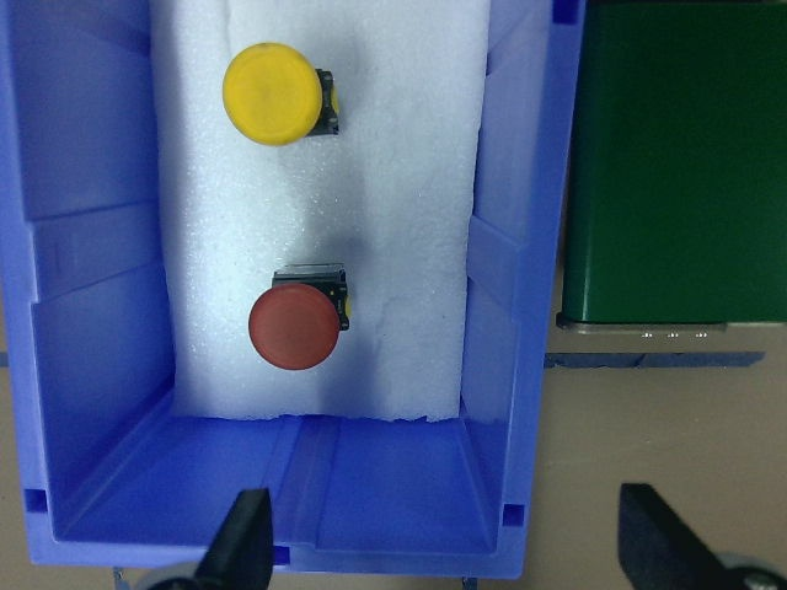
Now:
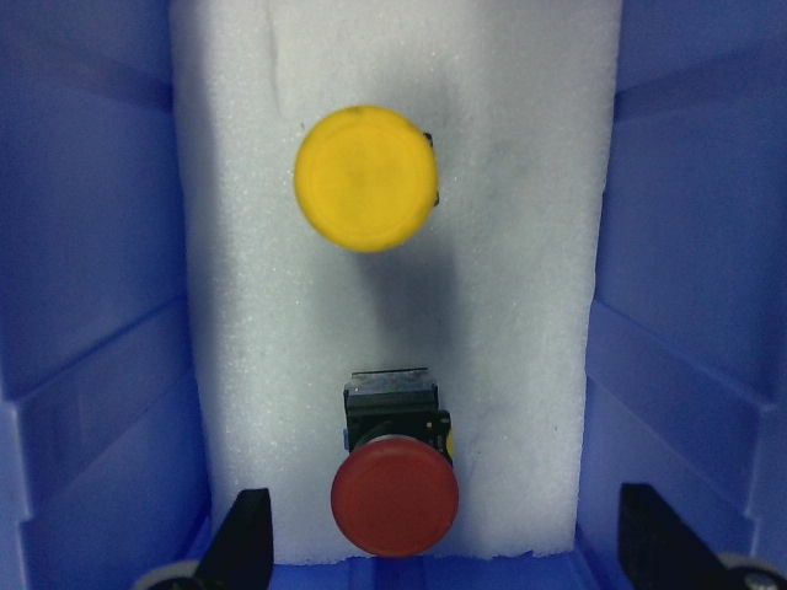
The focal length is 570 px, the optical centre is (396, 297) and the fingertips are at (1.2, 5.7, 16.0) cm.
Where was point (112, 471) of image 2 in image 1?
[97, 305]
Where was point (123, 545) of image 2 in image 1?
[103, 372]
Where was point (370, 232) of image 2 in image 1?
[273, 131]
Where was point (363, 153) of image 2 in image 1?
[268, 74]
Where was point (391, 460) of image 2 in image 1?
[291, 296]
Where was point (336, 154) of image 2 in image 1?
[250, 74]
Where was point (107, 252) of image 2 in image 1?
[97, 150]
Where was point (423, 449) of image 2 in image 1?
[316, 293]
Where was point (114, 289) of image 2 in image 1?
[102, 177]
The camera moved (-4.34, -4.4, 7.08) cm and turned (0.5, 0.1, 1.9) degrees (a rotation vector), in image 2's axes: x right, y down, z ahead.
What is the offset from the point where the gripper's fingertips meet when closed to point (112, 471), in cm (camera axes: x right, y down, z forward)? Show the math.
Same point in image 1: (97, 305)
Lens distortion: small
Without the rotation = (97, 305) rotated by (-0.5, -0.1, -1.9) degrees = (96, 320)
Disparity in y = 320 - 471 = -151 px
Pixels from centre = 320 - 297 = 23 px
Depth = (focal length * move down - pixels from centre * move ahead) / disparity = (570 * (-4.4) - 23 * 7.08) / (-151) = (-2508 - 162.84) / (-151) = -2670.84 / (-151) = 17.7 cm
Right of the camera = (x - centre x) * depth / focal length = (112 - 396) * 17.7 / 570 = -8.8 cm
Down from the camera = (y - centre y) * depth / focal length = (471 - 297) * 17.7 / 570 = 5.4 cm
From the fingertips = (right, down, depth) - fingertips = (-8.8, 5.4, 17.7) - (1.2, 5.7, 16.0) = (-10.0, -0.3, 1.7) cm
Is that point where the fingertips would close? no
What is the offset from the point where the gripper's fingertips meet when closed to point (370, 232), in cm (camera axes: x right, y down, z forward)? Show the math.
Same point in image 1: (273, 131)
Lens distortion: small
Without the rotation = (273, 131) rotated by (-0.5, -0.1, -1.9) degrees = (267, 140)
Disparity in x = 267 - 370 = -103 px
Pixels from centre = 267 - 396 = -129 px
Depth = (focal length * move right - pixels from centre * move ahead) / disparity = (570 * (-4.34) - (-129) * 7.08) / (-103) = (-2473.8 - (-913.32)) / (-103) = -1560.48 / (-103) = 15.2 cm
Right of the camera = (x - centre x) * depth / focal length = (370 - 396) * 15.2 / 570 = -0.7 cm
Down from the camera = (y - centre y) * depth / focal length = (232 - 297) * 15.2 / 570 = -1.7 cm
From the fingertips = (right, down, depth) - fingertips = (-0.7, -1.7, 15.2) - (1.2, 5.7, 16.0) = (-1.9, -7.4, -0.8) cm
Is that point where the fingertips would close? no
